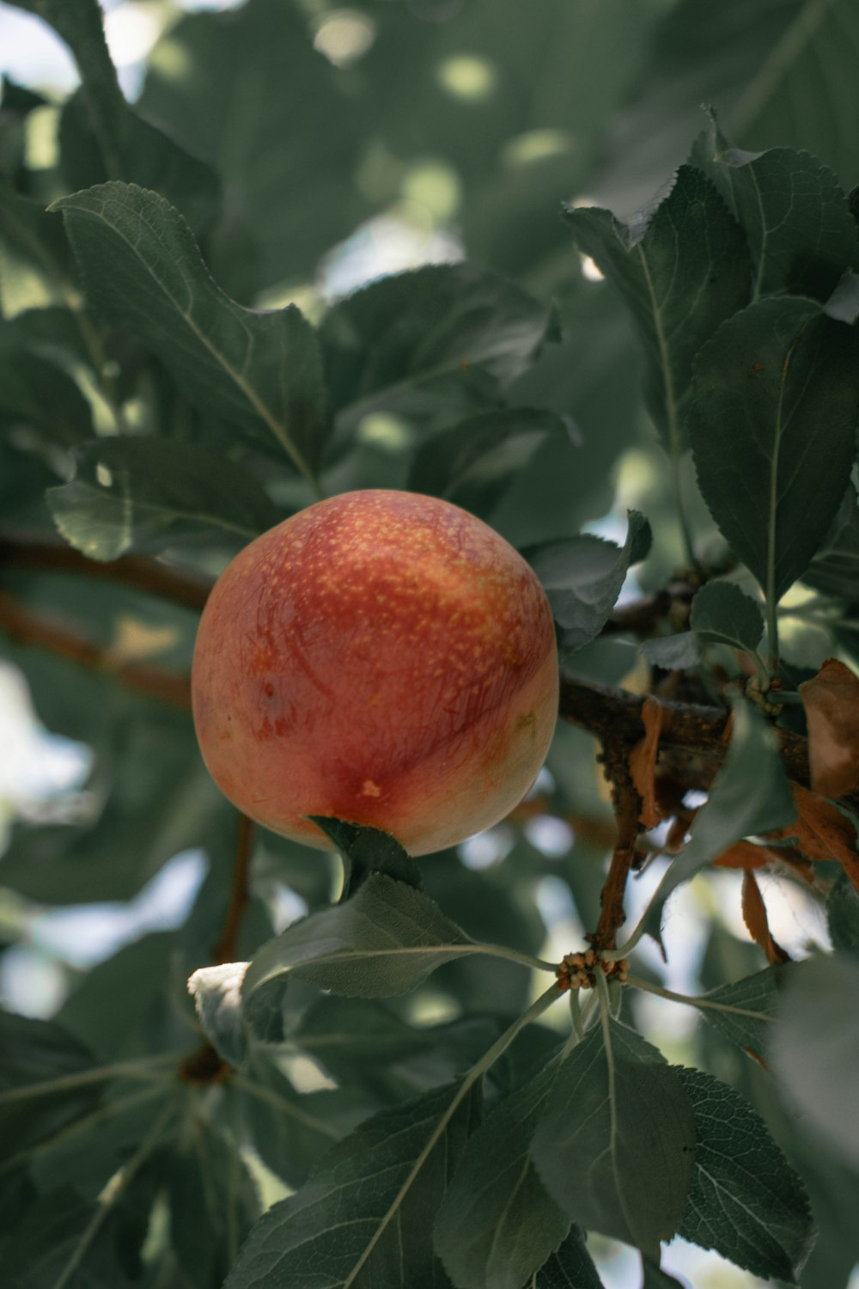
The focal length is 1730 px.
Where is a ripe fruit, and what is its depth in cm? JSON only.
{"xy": [378, 673], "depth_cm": 22.4}
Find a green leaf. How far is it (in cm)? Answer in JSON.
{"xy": [198, 320], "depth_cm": 26.1}
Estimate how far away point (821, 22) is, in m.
0.39
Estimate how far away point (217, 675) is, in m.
0.24
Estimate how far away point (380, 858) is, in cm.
22.4
